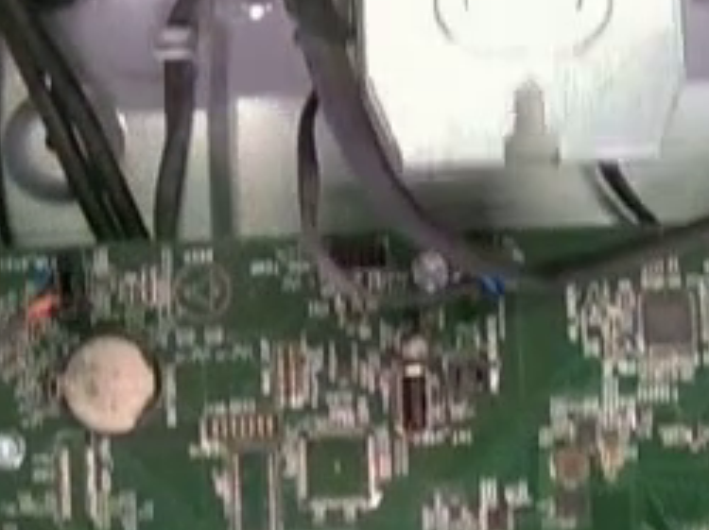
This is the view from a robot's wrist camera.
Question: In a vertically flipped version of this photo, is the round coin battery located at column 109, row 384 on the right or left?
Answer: left

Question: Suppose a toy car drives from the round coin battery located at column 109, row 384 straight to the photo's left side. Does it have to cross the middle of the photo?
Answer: no

